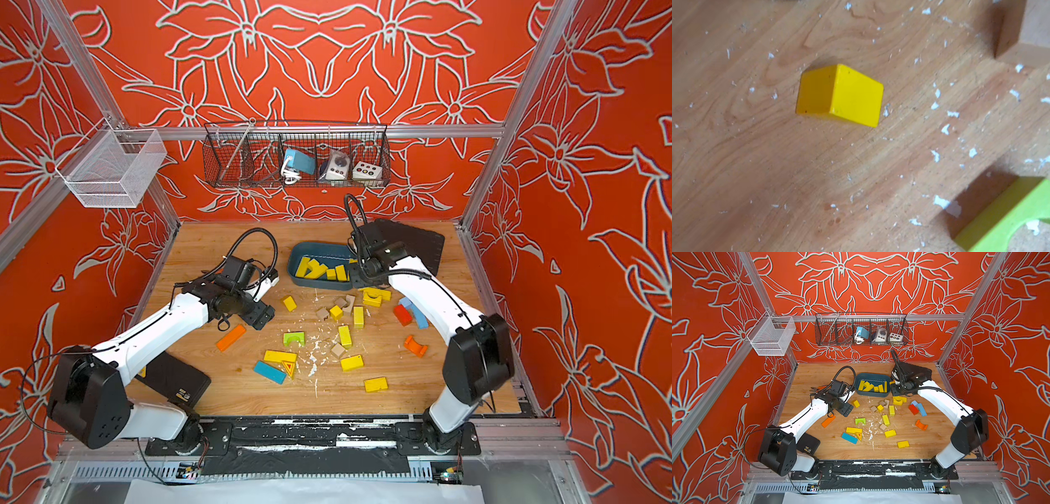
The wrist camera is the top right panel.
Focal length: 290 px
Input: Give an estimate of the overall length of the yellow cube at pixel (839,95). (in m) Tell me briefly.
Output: 0.058 m.
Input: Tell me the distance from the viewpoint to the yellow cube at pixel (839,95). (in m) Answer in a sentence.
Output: I'd say 0.175 m.
